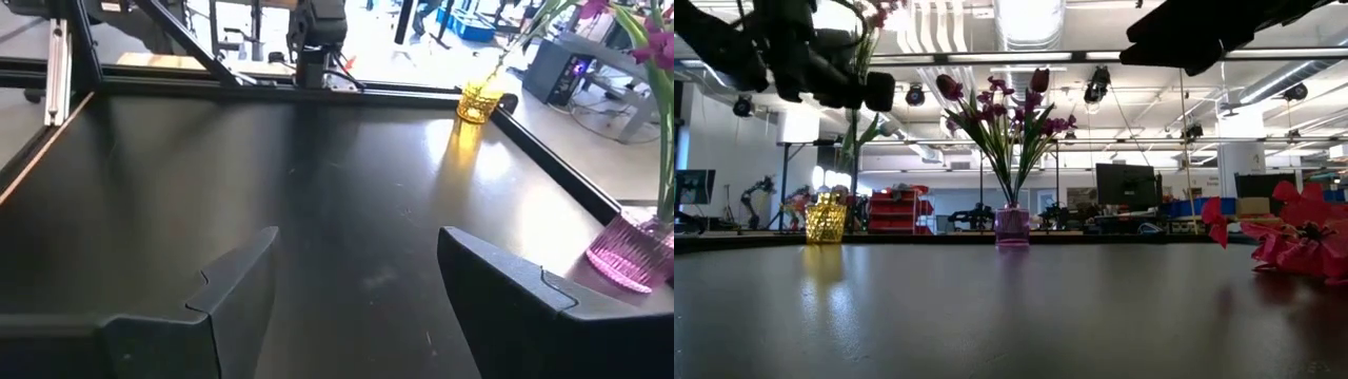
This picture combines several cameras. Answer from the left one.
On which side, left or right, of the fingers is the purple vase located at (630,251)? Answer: right
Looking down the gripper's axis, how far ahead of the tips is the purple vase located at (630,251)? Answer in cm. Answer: 21.2
